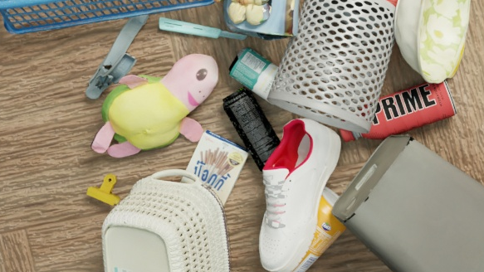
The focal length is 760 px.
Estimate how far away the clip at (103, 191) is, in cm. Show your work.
Edges: (87, 195), (117, 195)
True size ≈ 5.0 cm
Size in the image = 117 − 87 = 30 px
Depth = focal length × true size / size in the image = 760 × 5.0 / 30 = 126.7 cm
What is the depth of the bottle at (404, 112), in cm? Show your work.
Edges: (340, 132), (451, 95)
True size ≈ 18.1 cm
Size in the image = √((451 − 340)² + (132 − 95)²) = 117 px
Depth = focal length × true size / size in the image = 760 × 18.1 / 117 = 117.6 cm
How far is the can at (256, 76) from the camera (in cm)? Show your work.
Edges: (235, 58), (273, 84)
True size ≈ 7.3 cm
Size in the image = √((273 − 235)² + (84 − 58)²) = 46 px
Depth = focal length × true size / size in the image = 760 × 7.3 / 46 = 120.6 cm
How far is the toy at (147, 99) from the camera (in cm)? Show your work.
Edges: (93, 149), (214, 59)
True size ≈ 24.1 cm
Size in the image = √((214 − 93)² + (149 − 59)²) = 151 px
Depth = focal length × true size / size in the image = 760 × 24.1 / 151 = 121.3 cm
